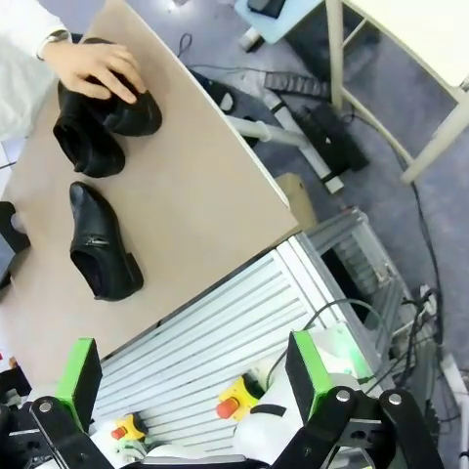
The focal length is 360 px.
### To group a napkin with the lone shoe, which side of the photo, right or left, should it be placed on?
Left.

### A card covers exactly one half of the image, right or left. Which half must it be if the lone shoe is showing?
Right.

